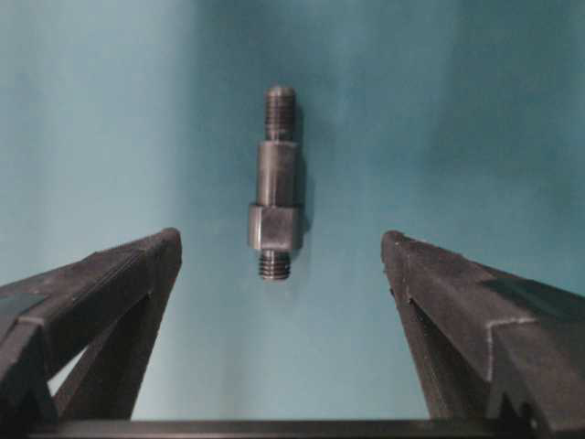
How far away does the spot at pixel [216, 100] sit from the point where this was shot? 204mm.
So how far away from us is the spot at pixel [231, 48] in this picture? 200mm.
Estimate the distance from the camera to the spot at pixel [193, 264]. 217mm.
